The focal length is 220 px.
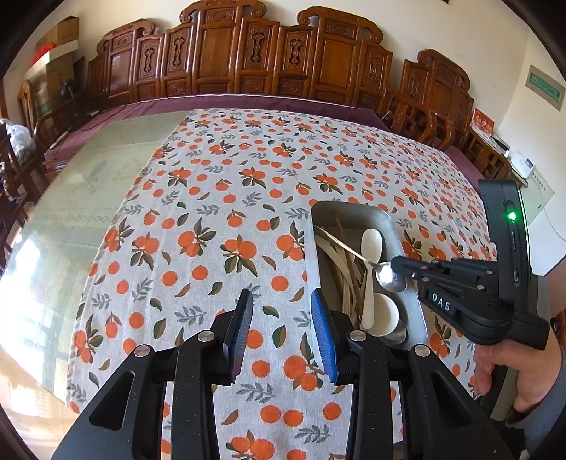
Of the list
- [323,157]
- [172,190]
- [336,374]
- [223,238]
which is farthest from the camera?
[323,157]

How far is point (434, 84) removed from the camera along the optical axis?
912mm

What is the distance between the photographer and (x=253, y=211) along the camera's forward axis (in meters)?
0.33

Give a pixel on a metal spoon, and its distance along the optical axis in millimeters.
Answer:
(389, 278), 219 millimeters

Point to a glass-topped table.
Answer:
(81, 198)

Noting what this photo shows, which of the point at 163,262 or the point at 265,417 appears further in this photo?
the point at 163,262

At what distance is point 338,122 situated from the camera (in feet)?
2.00

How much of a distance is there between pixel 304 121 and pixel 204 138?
0.30m

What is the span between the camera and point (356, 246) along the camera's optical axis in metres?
0.31

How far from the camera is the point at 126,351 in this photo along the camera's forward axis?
181 mm

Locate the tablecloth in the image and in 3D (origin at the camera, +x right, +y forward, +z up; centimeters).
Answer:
[230, 198], at (-8.4, 34.0, 6.8)

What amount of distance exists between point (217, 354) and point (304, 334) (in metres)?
0.17

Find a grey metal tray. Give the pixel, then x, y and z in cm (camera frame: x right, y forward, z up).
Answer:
(354, 212), at (10.3, 30.0, 4.0)

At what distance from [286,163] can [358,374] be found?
1.338 feet

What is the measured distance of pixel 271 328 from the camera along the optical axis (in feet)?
0.75

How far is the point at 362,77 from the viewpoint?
0.97m

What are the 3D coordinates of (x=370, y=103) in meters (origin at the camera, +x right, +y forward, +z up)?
(0.545, 1.079, 0.852)

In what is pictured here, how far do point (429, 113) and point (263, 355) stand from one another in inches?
40.58

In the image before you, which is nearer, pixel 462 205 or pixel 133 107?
pixel 462 205

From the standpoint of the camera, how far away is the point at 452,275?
0.17 metres

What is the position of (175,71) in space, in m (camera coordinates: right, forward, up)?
(-0.648, 0.901, 1.030)
